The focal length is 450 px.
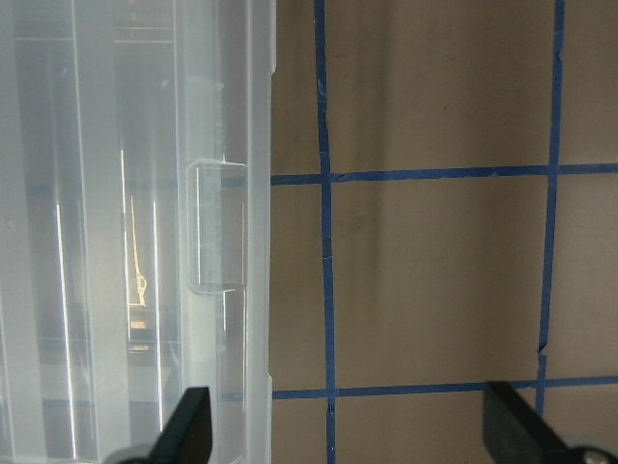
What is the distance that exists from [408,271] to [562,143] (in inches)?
8.09

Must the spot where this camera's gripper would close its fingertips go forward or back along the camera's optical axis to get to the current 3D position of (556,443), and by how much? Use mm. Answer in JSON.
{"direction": "back", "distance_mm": 49}

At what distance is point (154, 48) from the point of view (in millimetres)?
419

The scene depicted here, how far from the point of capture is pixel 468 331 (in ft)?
1.631

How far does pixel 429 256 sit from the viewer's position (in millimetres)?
482

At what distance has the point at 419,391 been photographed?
0.509 meters

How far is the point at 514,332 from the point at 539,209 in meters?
0.138

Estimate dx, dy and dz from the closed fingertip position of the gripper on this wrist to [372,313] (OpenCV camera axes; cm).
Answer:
(5.5, 3.2, 33.2)

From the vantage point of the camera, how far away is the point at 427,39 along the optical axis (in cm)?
44.4

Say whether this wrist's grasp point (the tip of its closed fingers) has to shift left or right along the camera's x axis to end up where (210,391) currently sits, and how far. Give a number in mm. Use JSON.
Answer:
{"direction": "left", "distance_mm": 89}

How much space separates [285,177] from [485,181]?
20.9cm

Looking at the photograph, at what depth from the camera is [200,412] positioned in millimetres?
132

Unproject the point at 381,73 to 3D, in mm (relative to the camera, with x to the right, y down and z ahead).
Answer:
(71, -158, 449)

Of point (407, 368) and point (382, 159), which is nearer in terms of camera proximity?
point (382, 159)

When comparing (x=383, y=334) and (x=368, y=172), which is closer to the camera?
(x=368, y=172)

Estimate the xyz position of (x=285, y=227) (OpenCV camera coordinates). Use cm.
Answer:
(-2.7, -0.5, 47.4)

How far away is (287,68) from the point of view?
0.447 metres

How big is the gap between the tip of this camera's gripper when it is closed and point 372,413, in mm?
386

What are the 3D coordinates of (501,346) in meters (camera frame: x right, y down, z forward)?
(0.213, 0.128, 0.501)

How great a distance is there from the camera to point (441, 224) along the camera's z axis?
0.477 meters

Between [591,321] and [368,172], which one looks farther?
[591,321]

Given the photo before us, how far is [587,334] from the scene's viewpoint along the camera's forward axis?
0.500m

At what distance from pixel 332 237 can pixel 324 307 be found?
0.078 meters

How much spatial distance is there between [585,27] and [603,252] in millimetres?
234

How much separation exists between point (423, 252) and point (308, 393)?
204mm
